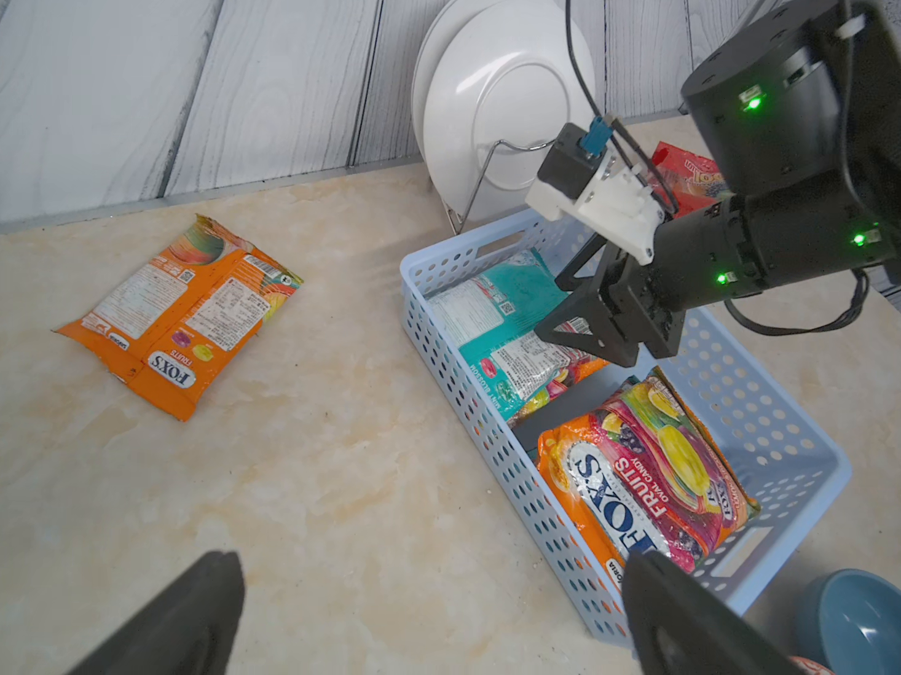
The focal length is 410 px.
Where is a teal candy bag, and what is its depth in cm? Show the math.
Location: (490, 310)
Opposite edges: (480, 274), (549, 380)
Size in pixels = √((549 − 480)² + (380 − 274)²) = 126 px
Actual size ≈ 11.6 cm
Distance = focal length × actual size ÷ size in pixels = 410 × 11.6 ÷ 126 = 37.7 cm
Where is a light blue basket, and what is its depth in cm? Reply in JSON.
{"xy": [793, 468], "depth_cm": 36.7}
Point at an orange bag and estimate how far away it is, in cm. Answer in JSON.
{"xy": [182, 315], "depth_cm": 36.8}
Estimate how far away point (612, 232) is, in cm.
25.5
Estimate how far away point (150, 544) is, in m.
0.298
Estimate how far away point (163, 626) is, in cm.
6.9
